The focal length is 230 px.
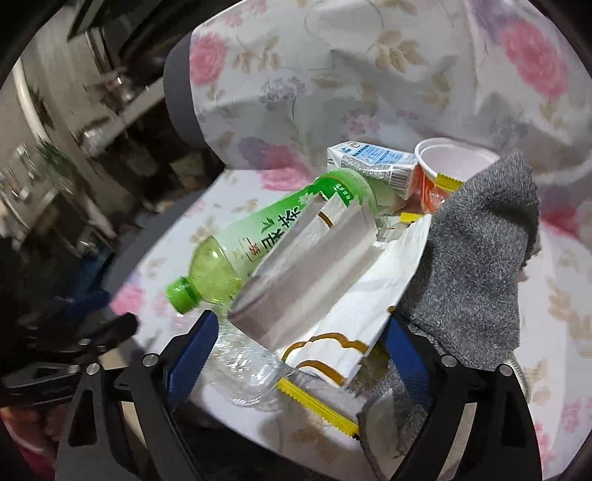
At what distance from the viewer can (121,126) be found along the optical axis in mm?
604

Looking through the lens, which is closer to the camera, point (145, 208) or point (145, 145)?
point (145, 145)

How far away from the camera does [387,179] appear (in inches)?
8.51

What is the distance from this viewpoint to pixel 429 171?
172 mm

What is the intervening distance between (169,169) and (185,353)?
151.2 centimetres

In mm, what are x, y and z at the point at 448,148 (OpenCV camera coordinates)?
(184, -127, 213)

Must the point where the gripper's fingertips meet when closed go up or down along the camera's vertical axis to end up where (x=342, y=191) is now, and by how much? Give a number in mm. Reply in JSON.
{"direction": "up", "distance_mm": 91}

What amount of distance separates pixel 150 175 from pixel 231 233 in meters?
1.39

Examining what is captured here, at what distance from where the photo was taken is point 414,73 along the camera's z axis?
17.4cm

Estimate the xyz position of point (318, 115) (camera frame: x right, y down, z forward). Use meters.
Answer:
(0.028, -0.183, 0.265)

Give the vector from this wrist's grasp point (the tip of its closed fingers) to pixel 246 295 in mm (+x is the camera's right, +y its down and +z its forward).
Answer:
(-33, -10, 5)

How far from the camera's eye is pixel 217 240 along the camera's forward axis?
0.587ft

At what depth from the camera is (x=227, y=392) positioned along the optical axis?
0.17 meters

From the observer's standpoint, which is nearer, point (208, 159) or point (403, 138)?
point (403, 138)

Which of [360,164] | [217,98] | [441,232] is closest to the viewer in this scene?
[441,232]

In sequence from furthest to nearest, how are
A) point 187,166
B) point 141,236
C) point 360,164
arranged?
point 187,166 > point 141,236 > point 360,164

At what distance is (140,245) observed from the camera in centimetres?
37.6

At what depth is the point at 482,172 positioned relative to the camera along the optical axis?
0.11 meters

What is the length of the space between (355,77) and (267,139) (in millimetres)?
180

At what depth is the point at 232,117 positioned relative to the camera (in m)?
0.32

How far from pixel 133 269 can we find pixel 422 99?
511 mm

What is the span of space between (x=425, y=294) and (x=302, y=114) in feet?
0.88

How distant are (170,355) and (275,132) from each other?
33.7 cm

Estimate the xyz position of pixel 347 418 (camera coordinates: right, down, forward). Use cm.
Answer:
(3.6, 12.2, 13.2)

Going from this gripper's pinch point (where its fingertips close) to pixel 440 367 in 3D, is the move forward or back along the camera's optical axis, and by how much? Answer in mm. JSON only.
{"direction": "back", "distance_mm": 66}

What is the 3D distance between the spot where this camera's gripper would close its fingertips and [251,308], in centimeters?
3.1

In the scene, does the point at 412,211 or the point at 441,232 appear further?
the point at 412,211
